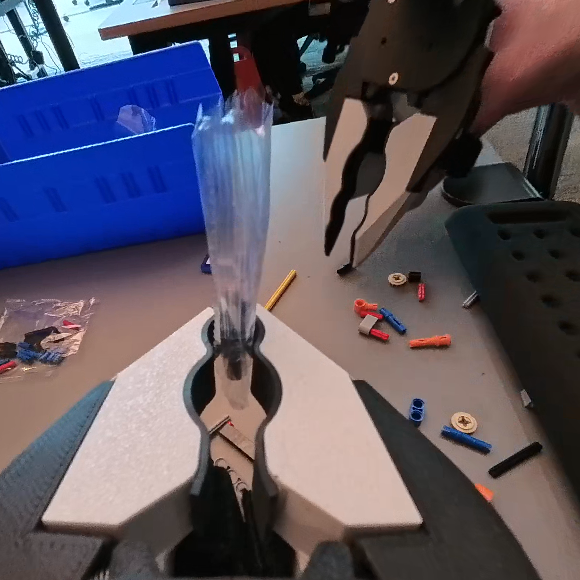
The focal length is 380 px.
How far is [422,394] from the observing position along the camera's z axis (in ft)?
0.783

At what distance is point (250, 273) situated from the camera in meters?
0.097

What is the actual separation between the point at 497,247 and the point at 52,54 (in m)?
4.039

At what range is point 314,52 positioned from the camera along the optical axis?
276.8 centimetres

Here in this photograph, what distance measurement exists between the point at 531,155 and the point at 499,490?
0.350 metres

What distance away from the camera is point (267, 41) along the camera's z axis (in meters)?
1.654

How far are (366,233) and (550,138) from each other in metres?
0.251

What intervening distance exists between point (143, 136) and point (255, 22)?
1.330 metres

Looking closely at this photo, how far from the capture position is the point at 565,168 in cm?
169.8

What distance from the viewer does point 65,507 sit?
0.055m

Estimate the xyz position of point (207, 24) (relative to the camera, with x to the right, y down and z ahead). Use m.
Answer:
(-0.294, -0.862, 1.390)

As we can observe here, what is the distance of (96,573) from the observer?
1.90 inches

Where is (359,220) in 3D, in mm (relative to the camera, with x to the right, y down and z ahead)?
(58, -57, 368)

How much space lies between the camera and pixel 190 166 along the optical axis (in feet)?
1.052

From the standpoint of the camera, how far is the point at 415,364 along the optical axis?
25.5cm

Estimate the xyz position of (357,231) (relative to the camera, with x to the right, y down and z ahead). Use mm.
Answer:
(44, -36, 284)
